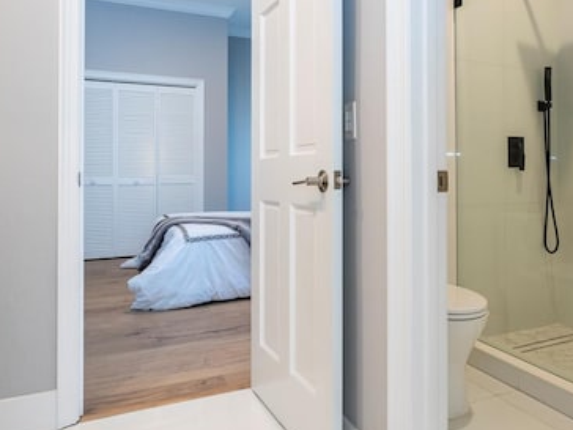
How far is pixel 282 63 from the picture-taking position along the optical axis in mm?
1699

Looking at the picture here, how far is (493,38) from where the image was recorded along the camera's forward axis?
229 centimetres

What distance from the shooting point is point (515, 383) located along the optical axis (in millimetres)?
2031

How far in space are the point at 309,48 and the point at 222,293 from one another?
2.31 metres

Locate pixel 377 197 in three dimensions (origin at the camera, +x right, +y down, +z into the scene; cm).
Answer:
(27, -5, 137)

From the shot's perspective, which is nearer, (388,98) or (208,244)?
(388,98)

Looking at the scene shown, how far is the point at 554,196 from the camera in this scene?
244 cm

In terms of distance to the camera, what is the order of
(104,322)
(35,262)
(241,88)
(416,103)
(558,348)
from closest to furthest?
(416,103), (35,262), (558,348), (104,322), (241,88)

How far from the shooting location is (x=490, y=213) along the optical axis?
2.39 meters

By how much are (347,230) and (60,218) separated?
1066 millimetres

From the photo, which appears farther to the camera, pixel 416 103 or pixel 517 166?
pixel 517 166

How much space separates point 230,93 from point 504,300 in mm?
4621

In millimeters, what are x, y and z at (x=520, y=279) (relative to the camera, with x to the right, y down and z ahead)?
(1239, 335, 2446)

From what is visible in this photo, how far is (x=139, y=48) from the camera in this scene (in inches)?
199

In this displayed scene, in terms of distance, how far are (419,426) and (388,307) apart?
1.01 feet

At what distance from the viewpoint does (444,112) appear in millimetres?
1229

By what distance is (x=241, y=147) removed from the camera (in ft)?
20.3

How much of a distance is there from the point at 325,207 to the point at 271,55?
0.73 metres

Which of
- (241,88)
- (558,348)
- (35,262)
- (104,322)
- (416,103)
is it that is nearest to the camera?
(416,103)

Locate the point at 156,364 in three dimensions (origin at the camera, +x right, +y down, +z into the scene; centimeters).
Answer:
(-62, 71, 239)

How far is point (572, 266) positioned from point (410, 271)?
1.63m

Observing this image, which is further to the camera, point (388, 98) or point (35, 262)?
point (35, 262)

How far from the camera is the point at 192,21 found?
5230mm
